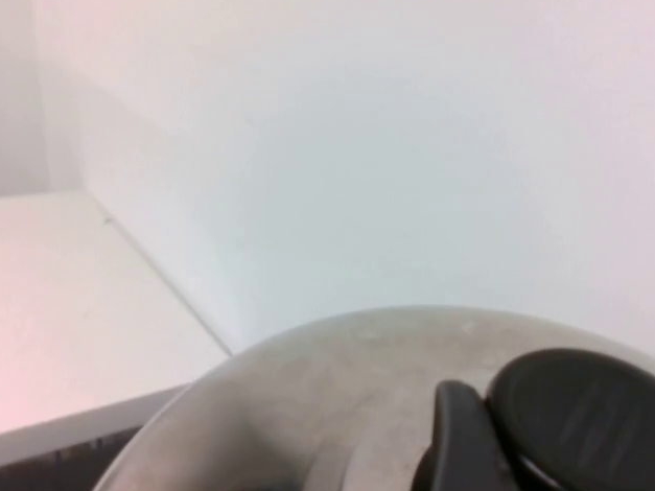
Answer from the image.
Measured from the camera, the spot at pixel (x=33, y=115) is 91.5 cm away.
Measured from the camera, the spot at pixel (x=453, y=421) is 9.7 cm away.
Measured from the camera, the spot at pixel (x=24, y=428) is 41.0 cm away.
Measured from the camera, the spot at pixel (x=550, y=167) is 25.2 cm away.
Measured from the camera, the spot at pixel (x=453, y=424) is 9.6 cm away.
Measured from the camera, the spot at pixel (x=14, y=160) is 92.9 cm away.
